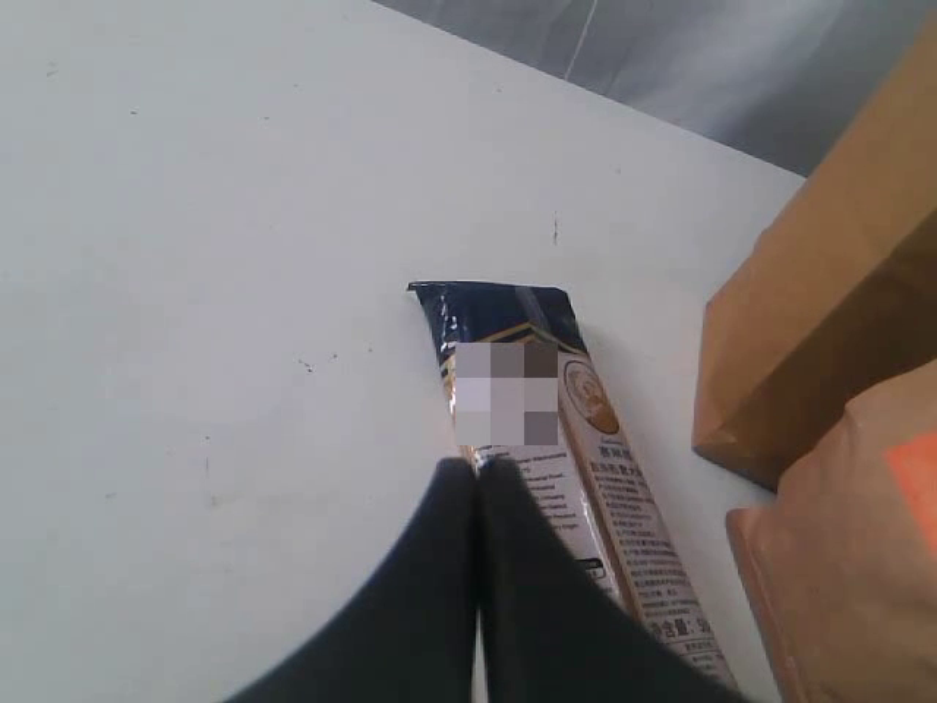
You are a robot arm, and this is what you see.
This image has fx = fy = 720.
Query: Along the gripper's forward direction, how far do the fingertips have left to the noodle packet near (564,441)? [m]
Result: 0.187
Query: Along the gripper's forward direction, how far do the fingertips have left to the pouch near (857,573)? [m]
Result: 0.133
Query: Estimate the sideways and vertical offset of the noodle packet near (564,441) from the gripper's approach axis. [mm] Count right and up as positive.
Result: [+43, -96]
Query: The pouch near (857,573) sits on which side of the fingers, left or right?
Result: right
